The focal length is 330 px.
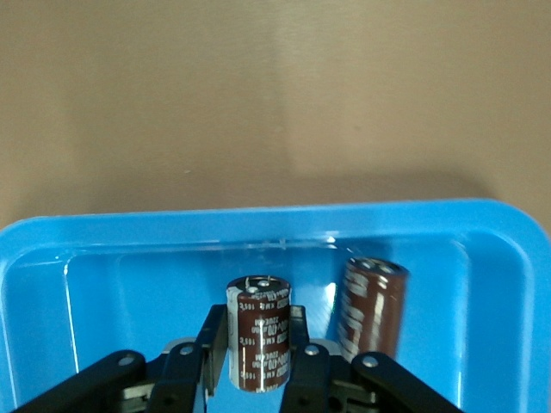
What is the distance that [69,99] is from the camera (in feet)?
0.56

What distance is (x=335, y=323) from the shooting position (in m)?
0.18

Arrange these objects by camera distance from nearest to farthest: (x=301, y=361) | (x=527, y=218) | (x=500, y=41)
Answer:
(x=301, y=361), (x=527, y=218), (x=500, y=41)

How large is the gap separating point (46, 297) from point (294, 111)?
6.23 inches

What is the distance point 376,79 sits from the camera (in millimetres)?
166

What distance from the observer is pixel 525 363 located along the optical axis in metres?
0.15

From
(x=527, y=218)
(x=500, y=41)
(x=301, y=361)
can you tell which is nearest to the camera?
(x=301, y=361)

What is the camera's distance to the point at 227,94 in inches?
6.64

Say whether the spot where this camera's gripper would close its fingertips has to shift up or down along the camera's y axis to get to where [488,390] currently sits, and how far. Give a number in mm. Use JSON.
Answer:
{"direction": "down", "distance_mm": 31}

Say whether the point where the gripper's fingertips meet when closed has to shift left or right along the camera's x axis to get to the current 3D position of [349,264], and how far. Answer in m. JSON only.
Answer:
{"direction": "right", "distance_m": 0.045}

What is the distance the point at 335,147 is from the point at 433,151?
5.1cm

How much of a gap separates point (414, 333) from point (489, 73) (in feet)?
0.46

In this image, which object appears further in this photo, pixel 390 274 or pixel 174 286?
pixel 174 286

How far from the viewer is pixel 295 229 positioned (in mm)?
144

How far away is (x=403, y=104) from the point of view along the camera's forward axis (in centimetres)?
16.8

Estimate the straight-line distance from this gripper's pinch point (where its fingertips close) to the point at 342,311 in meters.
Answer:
0.04

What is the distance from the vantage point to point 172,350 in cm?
11.9

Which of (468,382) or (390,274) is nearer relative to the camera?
(390,274)

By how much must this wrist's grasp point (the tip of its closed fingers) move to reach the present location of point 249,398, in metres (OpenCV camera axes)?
(-0.006, 0.045, 0.025)

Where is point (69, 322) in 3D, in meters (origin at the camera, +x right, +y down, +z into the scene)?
(-0.114, 0.061, 0.181)

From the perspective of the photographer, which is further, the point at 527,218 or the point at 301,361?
the point at 527,218

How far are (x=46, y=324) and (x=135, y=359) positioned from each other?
0.09 meters

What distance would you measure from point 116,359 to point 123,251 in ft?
0.26

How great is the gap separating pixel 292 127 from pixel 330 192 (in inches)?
1.52

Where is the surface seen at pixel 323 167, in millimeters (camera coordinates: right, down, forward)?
(23, -22, 173)

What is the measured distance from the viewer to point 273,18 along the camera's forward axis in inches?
6.44

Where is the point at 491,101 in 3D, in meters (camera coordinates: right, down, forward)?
(0.107, -0.055, 0.167)
